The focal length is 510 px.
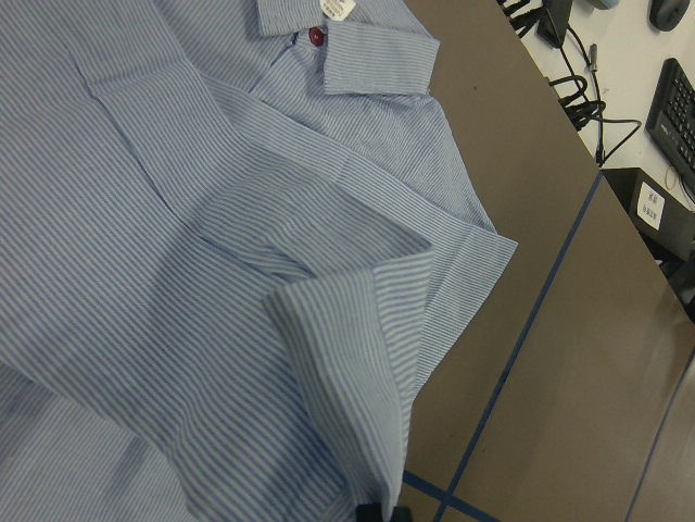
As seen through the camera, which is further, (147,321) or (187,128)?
(187,128)

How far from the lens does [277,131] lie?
33.9 cm

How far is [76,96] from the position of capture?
0.254 m

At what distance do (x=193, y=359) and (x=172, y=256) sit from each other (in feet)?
0.187

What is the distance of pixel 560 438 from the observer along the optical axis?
59.4 cm

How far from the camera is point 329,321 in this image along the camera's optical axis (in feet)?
0.579

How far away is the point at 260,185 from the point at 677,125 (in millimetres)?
897

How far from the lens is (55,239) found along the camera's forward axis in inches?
9.08

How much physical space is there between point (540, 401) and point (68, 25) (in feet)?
1.782

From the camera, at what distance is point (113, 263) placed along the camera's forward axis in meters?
0.239

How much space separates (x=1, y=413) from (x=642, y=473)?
812mm

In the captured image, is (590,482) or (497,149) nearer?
(497,149)

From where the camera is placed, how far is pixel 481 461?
0.509 meters

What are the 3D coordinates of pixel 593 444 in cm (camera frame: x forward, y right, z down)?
(64.3, 31.3, 23.0)

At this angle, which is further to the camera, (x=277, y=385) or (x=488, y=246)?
(x=488, y=246)

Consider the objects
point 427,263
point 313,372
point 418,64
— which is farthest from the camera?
point 418,64

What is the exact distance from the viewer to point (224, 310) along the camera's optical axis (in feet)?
0.759

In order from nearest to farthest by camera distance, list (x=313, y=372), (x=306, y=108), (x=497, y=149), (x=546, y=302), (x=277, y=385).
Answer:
(x=313, y=372) → (x=277, y=385) → (x=306, y=108) → (x=497, y=149) → (x=546, y=302)

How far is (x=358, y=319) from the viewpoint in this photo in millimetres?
183

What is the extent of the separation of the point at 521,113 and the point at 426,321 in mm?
231

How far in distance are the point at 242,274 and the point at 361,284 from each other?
0.075 m

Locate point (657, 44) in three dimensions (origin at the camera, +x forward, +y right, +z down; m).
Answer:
(0.849, 0.523, -0.372)

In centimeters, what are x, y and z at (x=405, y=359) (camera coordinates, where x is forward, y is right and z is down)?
(19.7, 2.2, 3.7)
